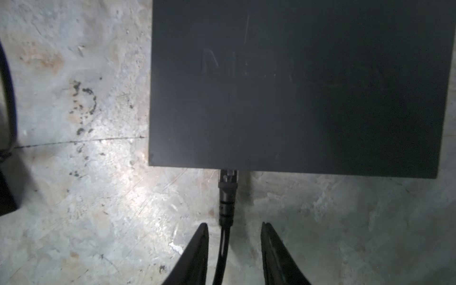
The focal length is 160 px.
Depth aside, aligning with the square dark-grey box located at (x=296, y=98) needs a move of 3.4 cm right and 6.7 cm up.
For the jaws to reach the switch port located at (x=228, y=173), they need to travel 0.2 cm left, 3.2 cm up and 1.0 cm forward.
Along the gripper's own axes, the plug located at (x=227, y=190) is offset from the fingertips by 0.3 cm left, 2.4 cm up and 0.6 cm forward.
The approach depth from the fingertips to the square dark-grey box located at (x=296, y=98) is about 2.3 cm.
